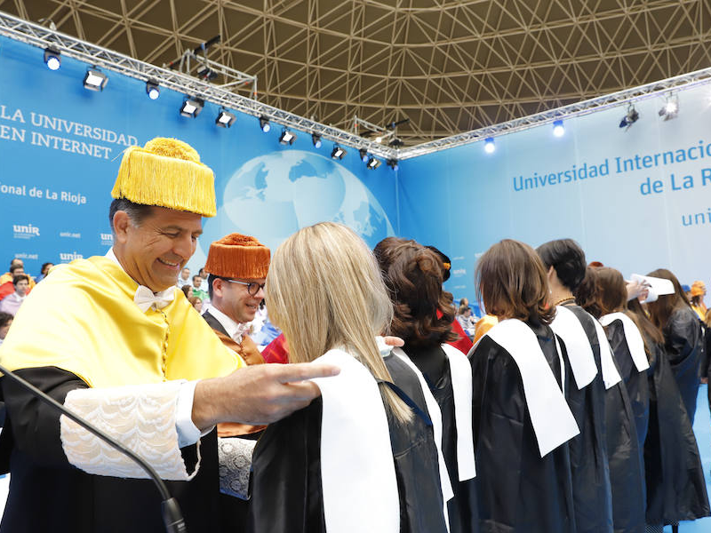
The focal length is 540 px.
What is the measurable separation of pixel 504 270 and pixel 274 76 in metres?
18.0

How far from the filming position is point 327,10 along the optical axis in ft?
52.7

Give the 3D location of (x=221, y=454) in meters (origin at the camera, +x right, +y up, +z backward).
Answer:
(-0.32, -0.44, -1.27)

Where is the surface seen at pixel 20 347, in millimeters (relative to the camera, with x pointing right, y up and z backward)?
(-600, -146, -960)

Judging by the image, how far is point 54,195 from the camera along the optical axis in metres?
8.60

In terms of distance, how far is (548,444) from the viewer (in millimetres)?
2240

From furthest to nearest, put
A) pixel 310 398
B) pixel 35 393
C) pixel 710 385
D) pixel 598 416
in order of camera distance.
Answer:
pixel 710 385
pixel 598 416
pixel 310 398
pixel 35 393

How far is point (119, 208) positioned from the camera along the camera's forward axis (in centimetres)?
136

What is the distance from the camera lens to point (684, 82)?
39.9 ft

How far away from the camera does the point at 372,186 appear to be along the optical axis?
14759 millimetres

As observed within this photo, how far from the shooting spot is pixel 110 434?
827 millimetres

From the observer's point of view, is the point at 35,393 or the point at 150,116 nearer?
the point at 35,393

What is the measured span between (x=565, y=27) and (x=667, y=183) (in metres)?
8.27

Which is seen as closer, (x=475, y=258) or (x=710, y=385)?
(x=710, y=385)

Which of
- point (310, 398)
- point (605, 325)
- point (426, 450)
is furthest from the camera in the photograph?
point (605, 325)

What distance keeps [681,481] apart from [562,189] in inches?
402

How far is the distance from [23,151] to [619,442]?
8914 millimetres

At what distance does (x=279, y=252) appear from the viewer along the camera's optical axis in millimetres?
1233

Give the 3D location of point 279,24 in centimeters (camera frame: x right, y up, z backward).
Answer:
(-232, 740, -1639)

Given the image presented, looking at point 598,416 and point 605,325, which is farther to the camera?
point 605,325

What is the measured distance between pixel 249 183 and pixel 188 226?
10478mm

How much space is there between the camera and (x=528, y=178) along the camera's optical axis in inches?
526

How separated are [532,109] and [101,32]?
15.8m
